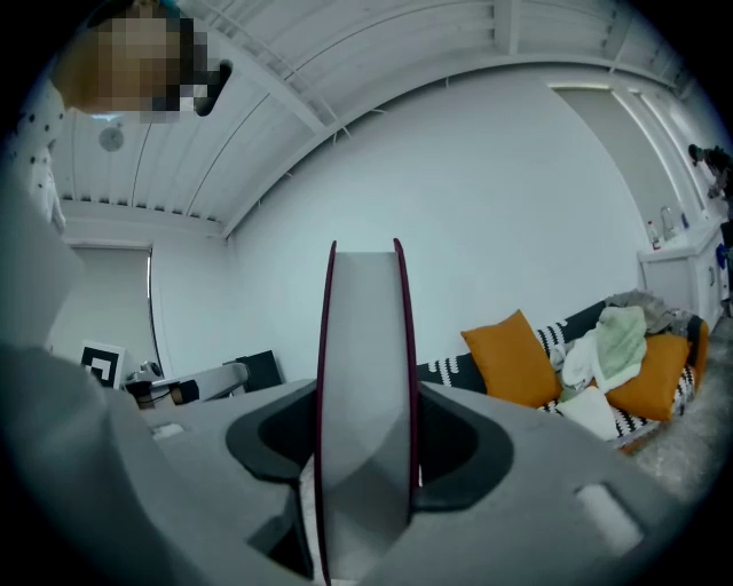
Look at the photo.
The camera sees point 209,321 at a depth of 150.1 cm.
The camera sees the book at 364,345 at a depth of 9.6 cm.
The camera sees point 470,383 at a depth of 83.9 cm.
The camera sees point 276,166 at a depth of 130.3 cm.
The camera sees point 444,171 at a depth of 94.3 cm.
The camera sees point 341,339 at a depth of 9.7 cm.
